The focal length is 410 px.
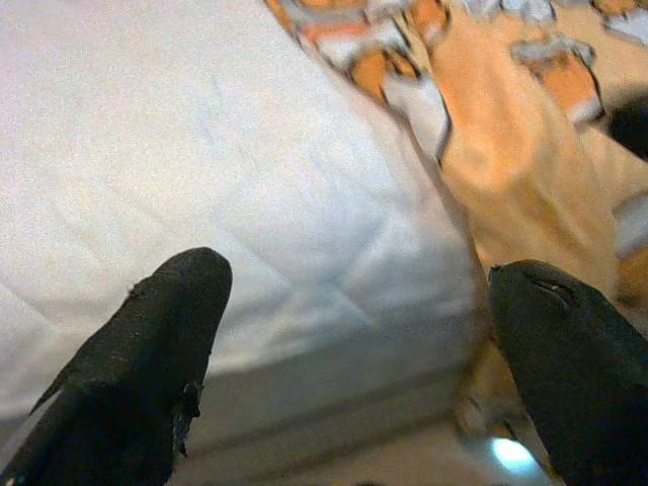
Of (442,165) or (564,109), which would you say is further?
(564,109)

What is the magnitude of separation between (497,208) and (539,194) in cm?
3.6

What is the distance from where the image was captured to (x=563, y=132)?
354 mm

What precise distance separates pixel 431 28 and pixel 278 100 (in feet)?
0.64

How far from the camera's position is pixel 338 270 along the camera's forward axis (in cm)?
36.4

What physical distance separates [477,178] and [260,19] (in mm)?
391

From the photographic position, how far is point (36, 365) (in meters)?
0.32

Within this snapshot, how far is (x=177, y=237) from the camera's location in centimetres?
33.8

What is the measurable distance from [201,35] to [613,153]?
0.49m

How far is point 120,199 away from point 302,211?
15.4cm

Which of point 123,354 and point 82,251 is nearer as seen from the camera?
point 123,354

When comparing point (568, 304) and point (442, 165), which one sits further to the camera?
point (442, 165)

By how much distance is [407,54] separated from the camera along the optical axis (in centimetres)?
40.7

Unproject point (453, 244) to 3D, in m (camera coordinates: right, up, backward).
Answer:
(0.118, -0.001, -0.391)

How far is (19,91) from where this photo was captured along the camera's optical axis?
437 millimetres

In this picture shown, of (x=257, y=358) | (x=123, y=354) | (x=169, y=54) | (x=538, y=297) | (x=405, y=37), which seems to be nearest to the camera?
(x=123, y=354)

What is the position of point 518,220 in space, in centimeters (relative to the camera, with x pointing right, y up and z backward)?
(16.1, 2.0, -34.7)

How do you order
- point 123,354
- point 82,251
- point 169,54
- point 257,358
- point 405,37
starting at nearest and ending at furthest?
point 123,354, point 82,251, point 257,358, point 405,37, point 169,54

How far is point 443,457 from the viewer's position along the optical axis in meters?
0.82

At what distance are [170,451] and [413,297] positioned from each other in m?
0.35

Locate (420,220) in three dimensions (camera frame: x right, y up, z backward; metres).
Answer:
(0.085, 0.022, -0.382)

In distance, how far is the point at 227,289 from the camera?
101 millimetres

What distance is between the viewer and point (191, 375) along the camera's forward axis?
0.249ft
